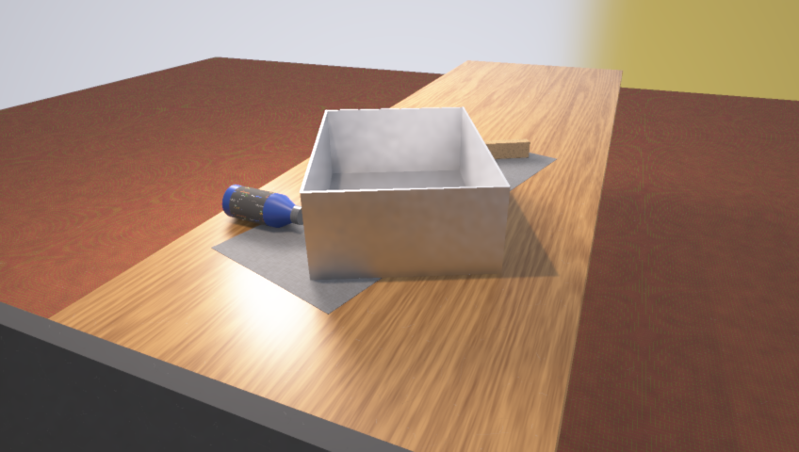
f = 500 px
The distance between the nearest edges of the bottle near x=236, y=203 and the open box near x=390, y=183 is 0.7 in.
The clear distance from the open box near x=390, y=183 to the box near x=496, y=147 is 3.1 in.
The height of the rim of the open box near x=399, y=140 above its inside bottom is 5.1 in.
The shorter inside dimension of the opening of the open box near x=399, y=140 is 10.2 in.
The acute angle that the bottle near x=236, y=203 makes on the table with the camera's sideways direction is 25 degrees.
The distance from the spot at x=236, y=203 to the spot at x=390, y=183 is 11.7 in.
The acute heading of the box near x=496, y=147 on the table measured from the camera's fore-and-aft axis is 85 degrees.
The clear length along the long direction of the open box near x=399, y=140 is 14.7 in.
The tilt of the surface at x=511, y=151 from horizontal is 90 degrees.
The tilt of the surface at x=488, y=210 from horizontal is 90 degrees.
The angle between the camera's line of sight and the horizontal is 28 degrees.
